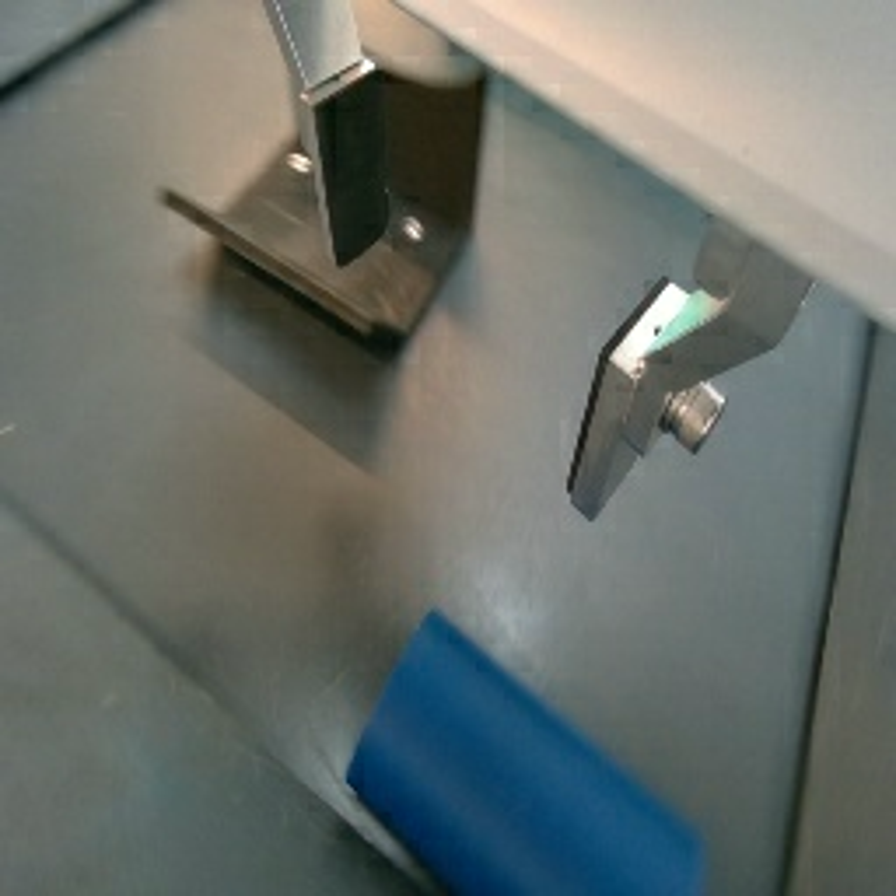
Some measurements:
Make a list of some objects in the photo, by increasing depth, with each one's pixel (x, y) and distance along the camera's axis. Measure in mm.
metal bracket: [656, 372]; 103 mm
blue cylinder: [456, 757]; 163 mm
metal bracket: [365, 215]; 167 mm

